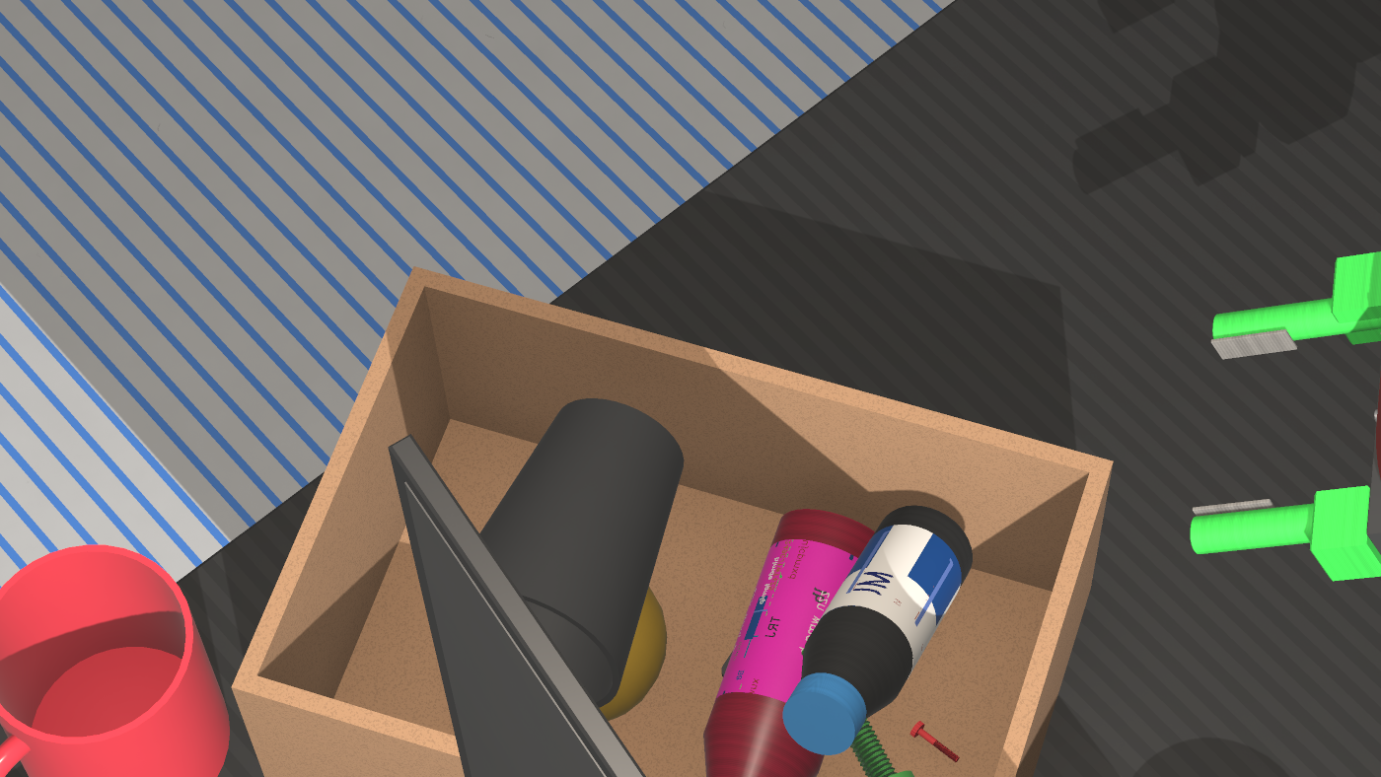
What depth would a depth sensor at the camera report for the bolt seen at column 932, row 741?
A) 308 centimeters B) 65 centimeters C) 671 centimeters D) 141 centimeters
D) 141 centimeters
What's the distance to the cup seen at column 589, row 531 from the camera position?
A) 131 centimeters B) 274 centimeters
A) 131 centimeters
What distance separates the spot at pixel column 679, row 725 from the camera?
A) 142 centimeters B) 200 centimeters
A) 142 centimeters
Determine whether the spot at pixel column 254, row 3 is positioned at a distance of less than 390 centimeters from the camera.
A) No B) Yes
B) Yes
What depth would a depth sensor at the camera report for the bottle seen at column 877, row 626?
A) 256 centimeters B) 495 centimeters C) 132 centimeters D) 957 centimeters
C) 132 centimeters
